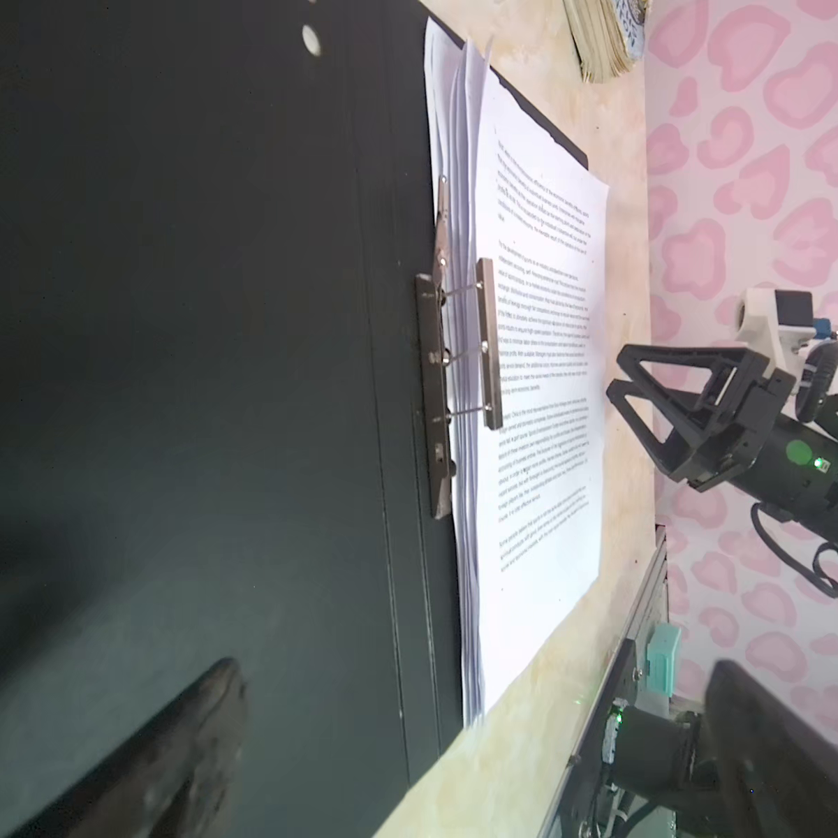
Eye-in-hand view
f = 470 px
What planar move lines the claw up with the metal spine clip, no forward motion?
[A] 1.6 cm left, then 4.7 cm up [B] 1.6 cm left, then 4.7 cm down

[A] 1.6 cm left, then 4.7 cm up

